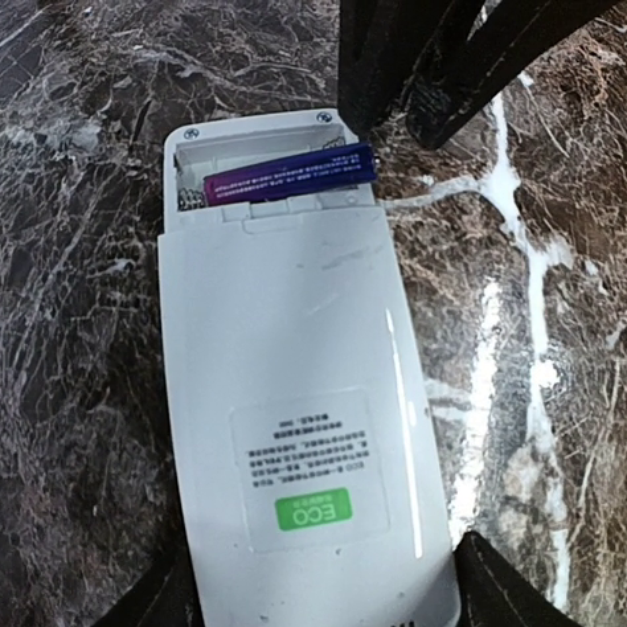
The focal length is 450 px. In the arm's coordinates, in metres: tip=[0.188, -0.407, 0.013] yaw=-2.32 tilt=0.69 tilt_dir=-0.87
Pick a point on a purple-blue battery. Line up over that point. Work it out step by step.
Purple-blue battery: pixel (332, 168)
Where the gripper would land: (330, 559)
Gap right in the picture ≈ 0.001 m
Gap up in the picture ≈ 0.088 m
Picture right, in the arm's axes = (cos(yaw), sin(yaw)) = (cos(-2.32), sin(-2.32)) = (-0.681, -0.732)
Picture up, in the arm's axes = (-sin(yaw), cos(yaw)) = (0.732, -0.681)
Move = gap right * picture right + gap up * picture up = 0.001 * (-0.681, -0.732) + 0.088 * (0.732, -0.681) = (0.064, -0.061) m
Target = tip + move = (0.188, -0.407) + (0.064, -0.061) = (0.252, -0.468) m
Distance to move = sqrt(0.064^2 + (-0.061)^2) = 0.088 m
Already lined up (within 0.02 m)? 0.088 >= 0.02, so no
